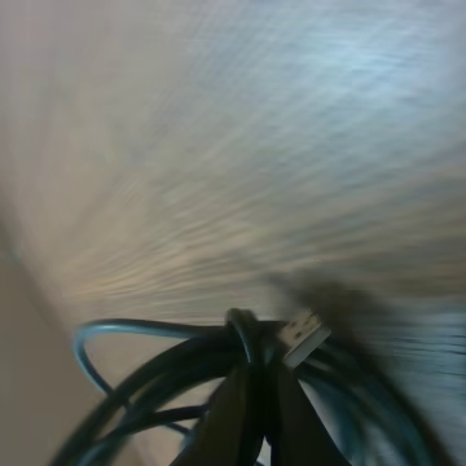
Does the pale plug at (300,333) measure less than 3 centimetres from side to side? (Y/N) -> Y
Along the viewing direction, how far away is the pale plug at (300,333)? No need to be exact. Spell it out. -> eleven centimetres
